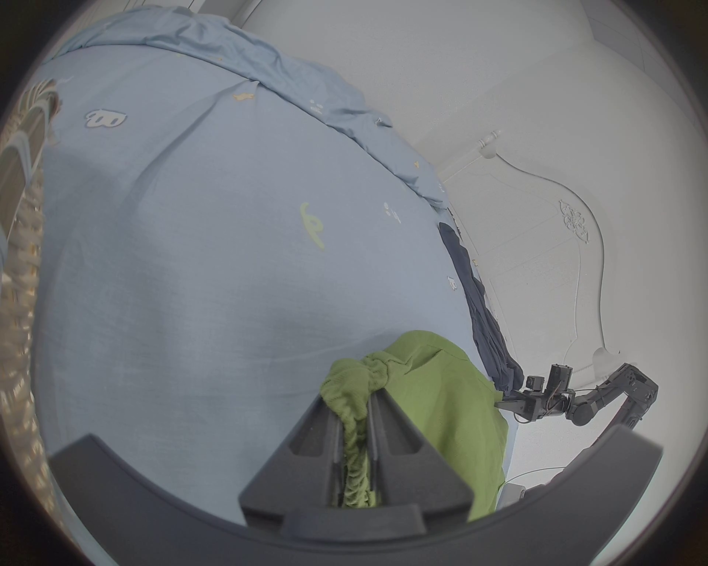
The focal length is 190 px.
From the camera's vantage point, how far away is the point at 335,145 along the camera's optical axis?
29.7 cm

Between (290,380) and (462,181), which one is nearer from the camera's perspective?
(290,380)

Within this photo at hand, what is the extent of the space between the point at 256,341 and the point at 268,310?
2.0 cm

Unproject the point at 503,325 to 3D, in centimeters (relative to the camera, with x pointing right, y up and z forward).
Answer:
(68.3, -19.4, 72.7)

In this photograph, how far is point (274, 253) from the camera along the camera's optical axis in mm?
128

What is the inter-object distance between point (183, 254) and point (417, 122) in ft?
5.766

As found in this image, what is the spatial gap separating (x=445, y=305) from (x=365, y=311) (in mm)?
222

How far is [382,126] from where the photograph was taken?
468 millimetres

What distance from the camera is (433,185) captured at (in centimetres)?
61.9

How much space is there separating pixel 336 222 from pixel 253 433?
0.615 feet

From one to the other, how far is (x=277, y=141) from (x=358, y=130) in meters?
0.287

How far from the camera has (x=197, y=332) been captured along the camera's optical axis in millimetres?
76

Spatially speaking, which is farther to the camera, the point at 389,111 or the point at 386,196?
the point at 389,111

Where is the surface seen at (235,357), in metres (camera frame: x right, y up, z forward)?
(-0.061, -0.038, 0.085)

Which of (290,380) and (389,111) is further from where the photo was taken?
(389,111)

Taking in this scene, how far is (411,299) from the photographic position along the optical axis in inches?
9.45

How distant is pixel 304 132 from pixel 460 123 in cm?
152.8

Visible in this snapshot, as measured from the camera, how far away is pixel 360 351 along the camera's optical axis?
14.6cm

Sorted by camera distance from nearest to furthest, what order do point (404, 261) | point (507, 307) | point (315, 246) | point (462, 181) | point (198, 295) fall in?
point (198, 295) < point (315, 246) < point (404, 261) < point (507, 307) < point (462, 181)

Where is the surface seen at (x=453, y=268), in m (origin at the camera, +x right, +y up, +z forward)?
(0.271, 0.041, 0.488)

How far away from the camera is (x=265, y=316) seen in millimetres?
106

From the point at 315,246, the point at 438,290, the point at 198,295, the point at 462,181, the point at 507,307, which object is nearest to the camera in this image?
the point at 198,295

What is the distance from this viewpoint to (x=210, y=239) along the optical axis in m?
0.098
